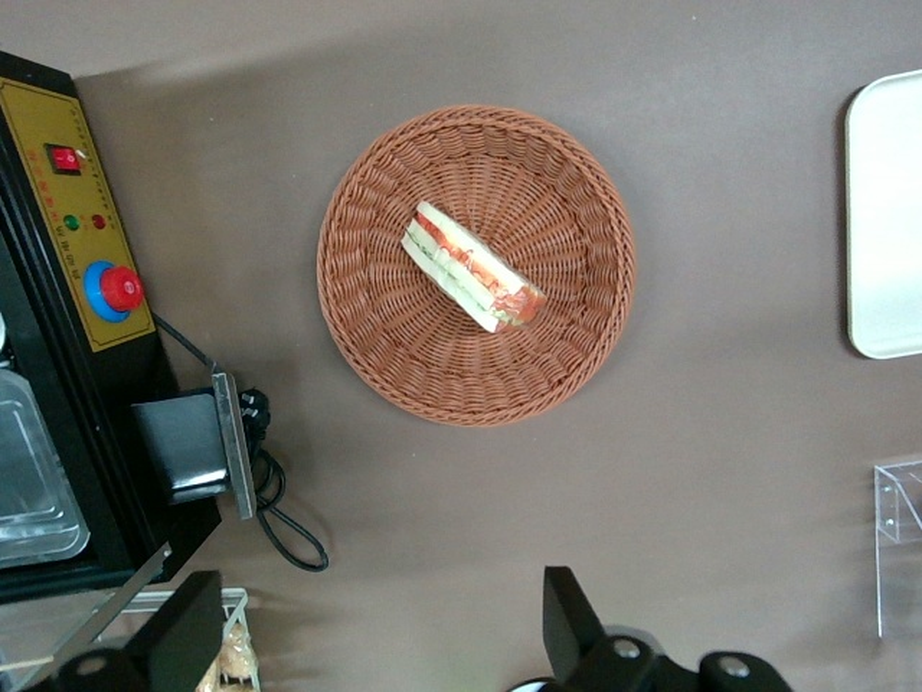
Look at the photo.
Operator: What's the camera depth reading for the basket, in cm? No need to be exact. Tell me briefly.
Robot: Estimated at 53 centimetres.
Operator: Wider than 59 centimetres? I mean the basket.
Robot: Nope.
